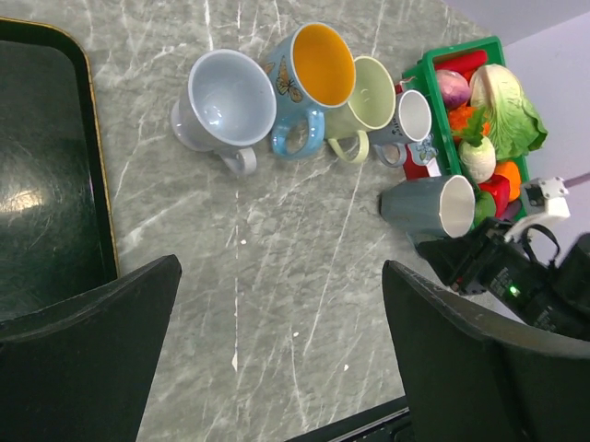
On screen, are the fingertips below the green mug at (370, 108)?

yes

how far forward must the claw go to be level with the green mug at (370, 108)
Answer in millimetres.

332

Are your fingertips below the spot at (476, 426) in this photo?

no

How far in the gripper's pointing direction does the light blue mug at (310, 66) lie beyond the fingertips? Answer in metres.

0.301

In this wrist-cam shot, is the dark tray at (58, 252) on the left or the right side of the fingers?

left

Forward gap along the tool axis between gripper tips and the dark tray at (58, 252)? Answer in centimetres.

9.9

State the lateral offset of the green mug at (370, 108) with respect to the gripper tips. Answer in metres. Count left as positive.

-0.101

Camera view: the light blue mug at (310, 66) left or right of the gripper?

right

